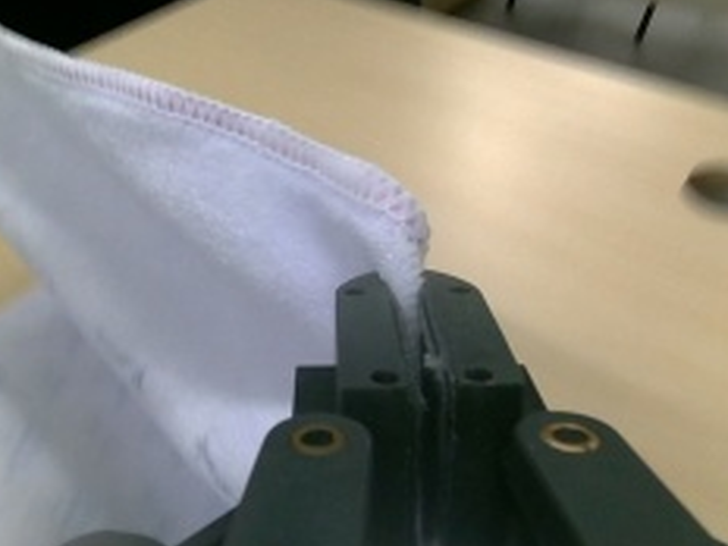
In this picture, how far from the camera is the stitched hem at (227, 127)?
(A) 0.25m (B) 0.13m
Answer: B
Does pixel (657, 356) appear closer to the camera than pixel (321, 462) in this picture?
(A) No (B) Yes
Answer: A
Between pixel (600, 472) and pixel (547, 324), what's closest to the camera?
(A) pixel (600, 472) (B) pixel (547, 324)
Answer: A
Which is the more faraway one, pixel (465, 10) or pixel (7, 346)?
(A) pixel (465, 10) (B) pixel (7, 346)
Answer: A
